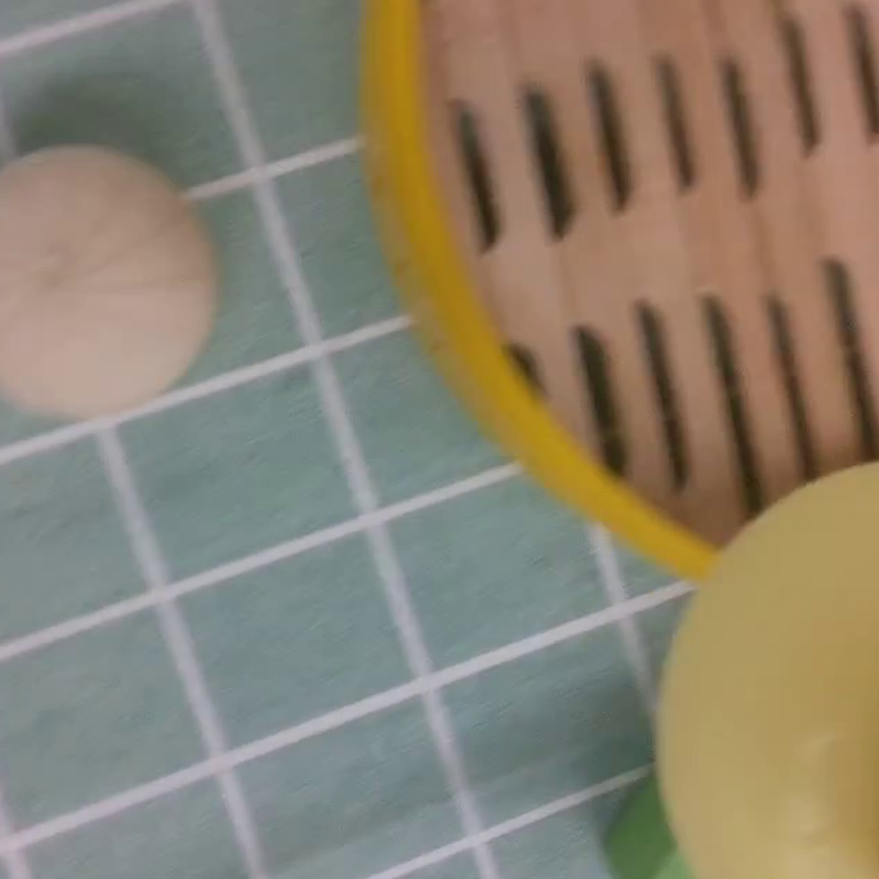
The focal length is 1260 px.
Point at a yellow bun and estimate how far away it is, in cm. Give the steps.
Pixel: (75, 254)
Edges: (78, 148), (78, 417)
Apparent size = 417 - 148 = 269 px
Physical size ≈ 5.3 cm
Depth = focal length · physical size / apparent size = 1260 · 5.3 / 269 = 24.8 cm
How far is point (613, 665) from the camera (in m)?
0.294
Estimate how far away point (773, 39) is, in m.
0.251
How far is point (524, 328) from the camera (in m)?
0.250
